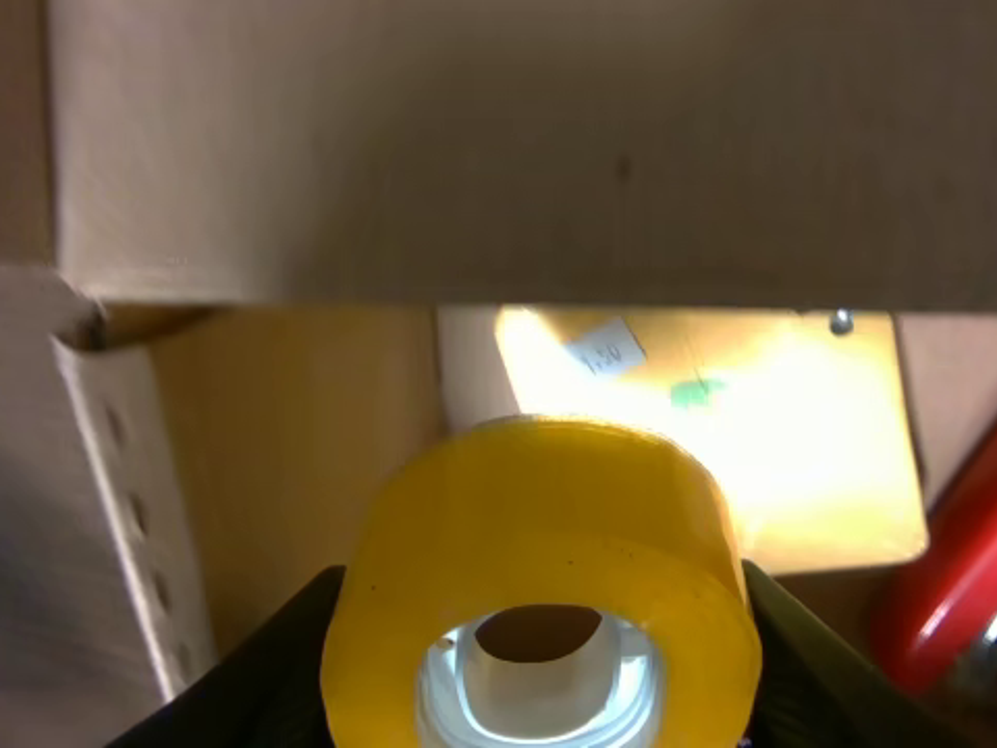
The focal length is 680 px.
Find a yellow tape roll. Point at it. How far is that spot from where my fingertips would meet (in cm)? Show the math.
Where the fingertips would meet: pixel (530, 618), depth ~ 9.5 cm
Yellow tape roll: pixel (553, 512), depth ~ 6.3 cm
Forward = object depth - fingertip depth = 6.3 - 9.5 = -3.2 cm
Right of the fingertips ~ 0.2 cm
Down from the fingertips ~ -2.2 cm
Straight-line distance = sqrt(forward**2 + right**2 + down**2) = sqrt((-3.2)**2 + 0.2**2 + (-2.2)**2) = 3.9 cm
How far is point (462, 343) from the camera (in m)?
0.16
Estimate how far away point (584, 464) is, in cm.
6.8
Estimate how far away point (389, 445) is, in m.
0.14
